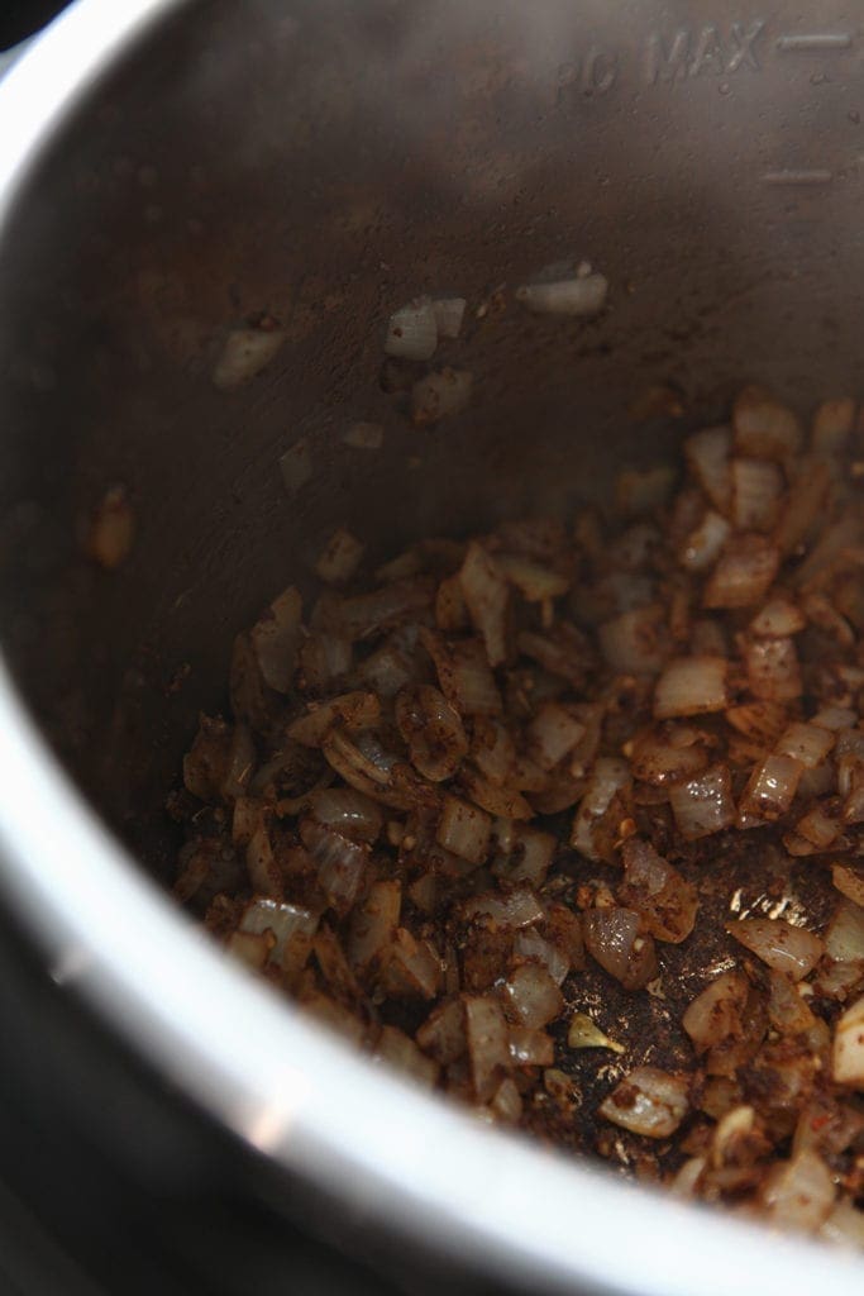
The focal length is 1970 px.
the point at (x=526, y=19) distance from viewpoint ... 0.24m
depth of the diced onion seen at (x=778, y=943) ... 0.27m
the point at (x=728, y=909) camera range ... 0.28m
